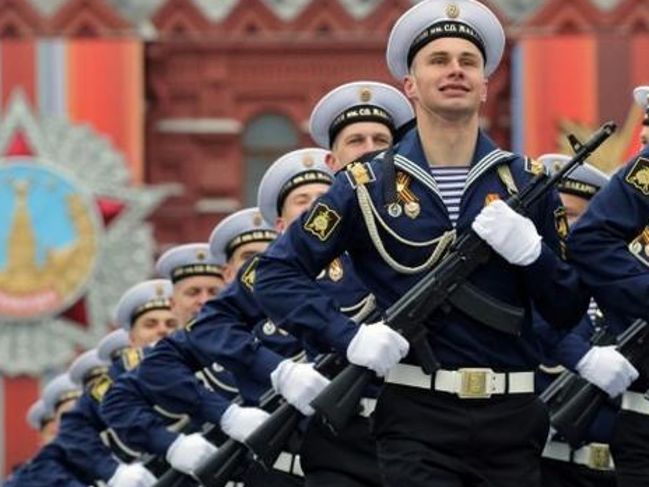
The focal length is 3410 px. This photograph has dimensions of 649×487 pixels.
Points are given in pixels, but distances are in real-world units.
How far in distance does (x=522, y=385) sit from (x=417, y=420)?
0.36m

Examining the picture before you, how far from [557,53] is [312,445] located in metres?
21.4

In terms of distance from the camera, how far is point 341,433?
11.8 meters

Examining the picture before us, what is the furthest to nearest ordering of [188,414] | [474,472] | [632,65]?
[632,65] → [188,414] → [474,472]

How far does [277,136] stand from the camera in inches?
1354

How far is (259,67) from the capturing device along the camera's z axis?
34.4 meters

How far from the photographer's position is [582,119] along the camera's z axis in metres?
33.0

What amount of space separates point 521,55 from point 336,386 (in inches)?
869

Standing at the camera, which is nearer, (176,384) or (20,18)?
(176,384)

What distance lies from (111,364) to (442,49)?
7.82 metres

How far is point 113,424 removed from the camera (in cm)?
1616

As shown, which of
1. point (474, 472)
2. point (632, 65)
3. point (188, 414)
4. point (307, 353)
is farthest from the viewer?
point (632, 65)

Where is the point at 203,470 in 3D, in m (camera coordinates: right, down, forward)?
(-0.49, 0.93, 13.90)

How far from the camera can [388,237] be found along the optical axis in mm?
11240

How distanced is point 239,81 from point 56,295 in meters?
2.92

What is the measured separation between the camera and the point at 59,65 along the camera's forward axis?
109ft

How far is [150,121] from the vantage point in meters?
34.5

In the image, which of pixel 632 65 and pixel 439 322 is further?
pixel 632 65

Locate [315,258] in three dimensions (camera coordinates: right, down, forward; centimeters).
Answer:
(-3, 5, 1138)

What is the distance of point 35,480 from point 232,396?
4.62 m

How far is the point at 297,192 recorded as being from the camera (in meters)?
14.4

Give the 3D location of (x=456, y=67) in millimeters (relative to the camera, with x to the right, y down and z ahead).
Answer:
(437, -581, 11274)

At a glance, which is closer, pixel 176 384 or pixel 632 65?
pixel 176 384
